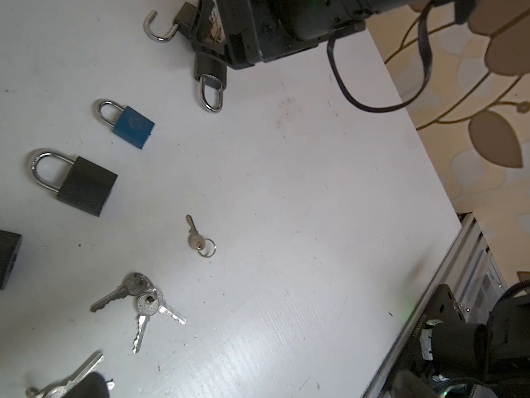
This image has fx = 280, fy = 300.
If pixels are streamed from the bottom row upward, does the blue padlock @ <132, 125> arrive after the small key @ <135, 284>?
Yes
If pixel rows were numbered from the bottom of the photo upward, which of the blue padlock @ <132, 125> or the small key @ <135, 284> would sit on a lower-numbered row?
The small key
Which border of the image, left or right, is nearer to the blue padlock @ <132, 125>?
Left
